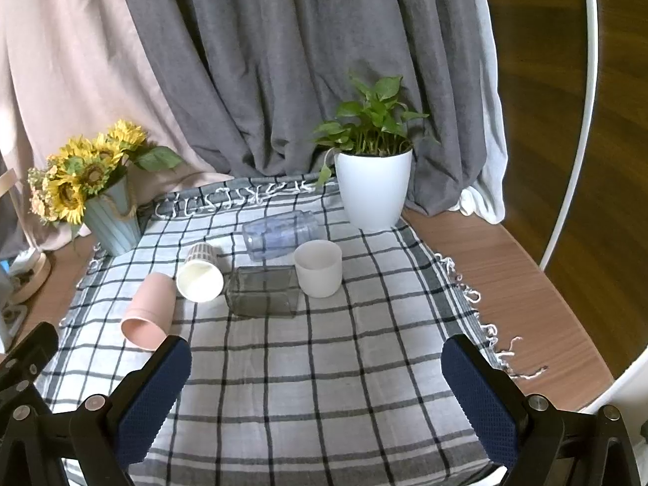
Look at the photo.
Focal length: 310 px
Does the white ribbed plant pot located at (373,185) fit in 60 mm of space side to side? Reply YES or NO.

NO

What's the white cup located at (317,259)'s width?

about 64 mm

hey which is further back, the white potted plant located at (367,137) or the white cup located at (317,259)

the white potted plant

